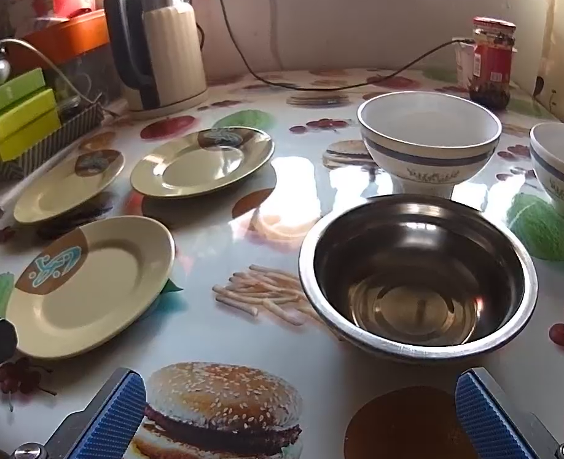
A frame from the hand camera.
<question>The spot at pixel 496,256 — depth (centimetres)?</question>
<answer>19.5 cm</answer>
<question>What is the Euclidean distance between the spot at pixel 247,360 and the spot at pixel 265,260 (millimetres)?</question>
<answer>82 mm</answer>
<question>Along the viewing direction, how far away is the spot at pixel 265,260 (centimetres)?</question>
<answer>26.1 cm</answer>
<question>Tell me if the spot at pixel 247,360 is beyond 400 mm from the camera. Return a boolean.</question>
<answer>false</answer>
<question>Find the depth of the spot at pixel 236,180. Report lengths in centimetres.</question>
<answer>32.0 cm</answer>
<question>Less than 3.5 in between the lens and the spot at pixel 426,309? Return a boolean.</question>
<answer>false</answer>
